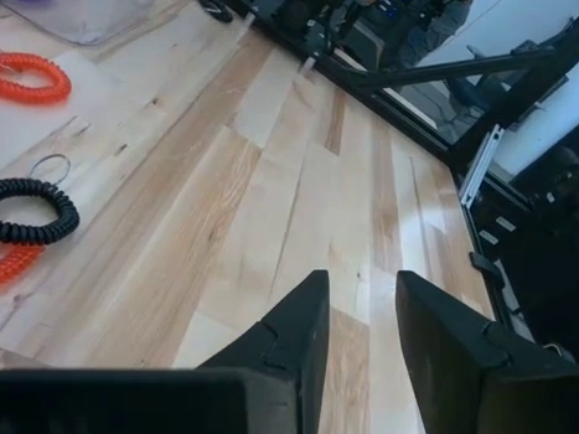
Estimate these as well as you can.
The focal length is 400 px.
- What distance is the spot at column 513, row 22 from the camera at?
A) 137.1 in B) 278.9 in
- A) 137.1 in
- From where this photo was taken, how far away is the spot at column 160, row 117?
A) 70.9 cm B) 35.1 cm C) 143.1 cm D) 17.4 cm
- B) 35.1 cm
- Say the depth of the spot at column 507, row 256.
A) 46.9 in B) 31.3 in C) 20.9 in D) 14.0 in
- B) 31.3 in
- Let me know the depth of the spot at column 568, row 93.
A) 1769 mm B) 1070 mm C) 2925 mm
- C) 2925 mm
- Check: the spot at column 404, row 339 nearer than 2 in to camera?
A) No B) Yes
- A) No
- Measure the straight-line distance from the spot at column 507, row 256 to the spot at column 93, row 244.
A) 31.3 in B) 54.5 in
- A) 31.3 in
